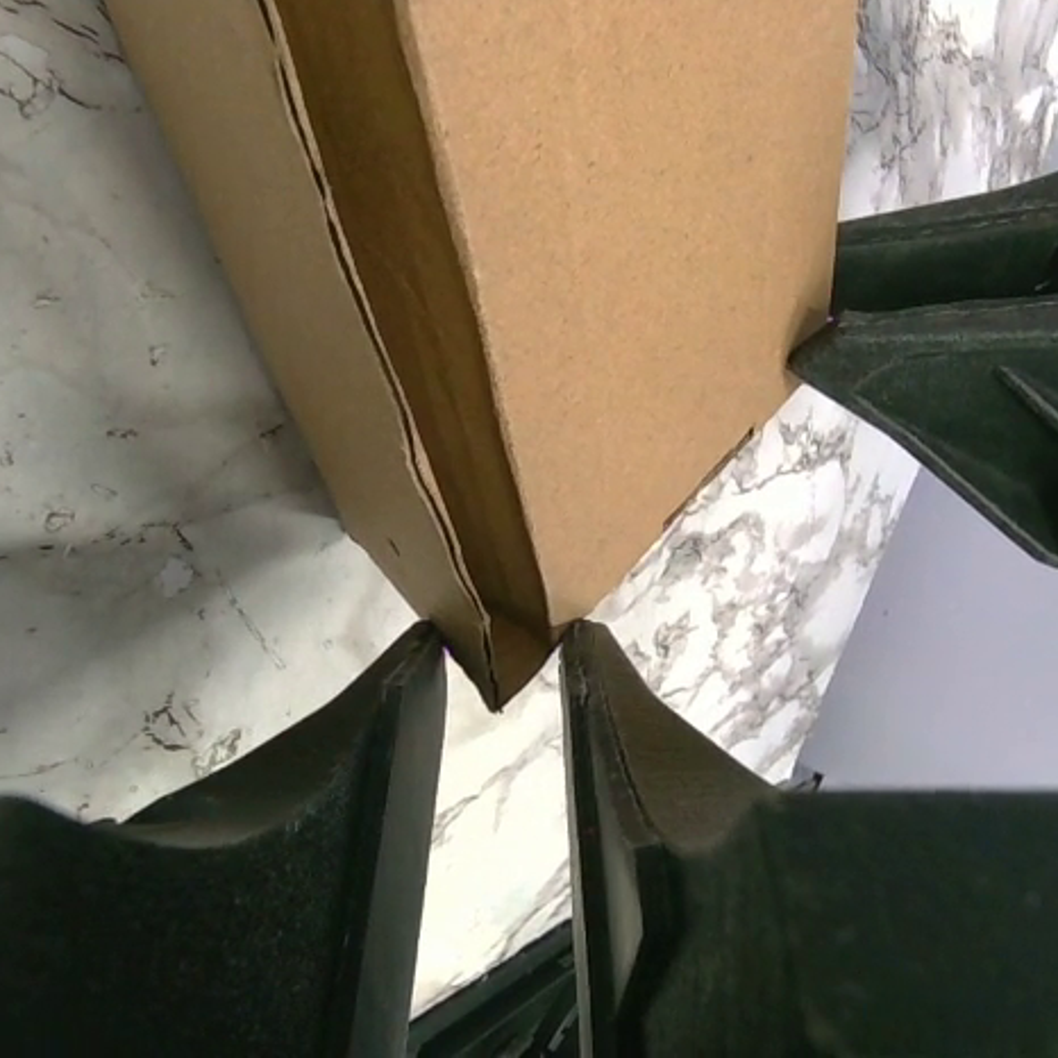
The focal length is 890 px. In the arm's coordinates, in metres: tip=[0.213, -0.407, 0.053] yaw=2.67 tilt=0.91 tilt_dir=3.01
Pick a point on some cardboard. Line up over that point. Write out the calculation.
Cardboard: at (518, 207)
Going straight down, the gripper lands at: (342, 546)
Gap right in the image ≈ -0.011 m, after correcting for the viewing angle (in raw pixels, the point is right of the landing spot)
Gap up in the image ≈ 0.075 m
Image right, in the arm's axes = (cos(yaw), sin(yaw)) = (cos(2.67), sin(2.67)) = (-0.891, 0.454)
Image up, in the arm's axes = (-sin(yaw), cos(yaw)) = (-0.454, -0.891)
Move = gap right × image right + gap up × image up = -0.011 × (-0.891, 0.454) + 0.075 × (-0.454, -0.891) = (-0.024, -0.072) m
Target = tip + move = (0.213, -0.407) + (-0.024, -0.072) = (0.189, -0.479) m
Distance to move = √((-0.024)² + (-0.072)²) = 0.076 m
Lined up to begin with (within 0.02 m)? 0.076 ≥ 0.02, so no
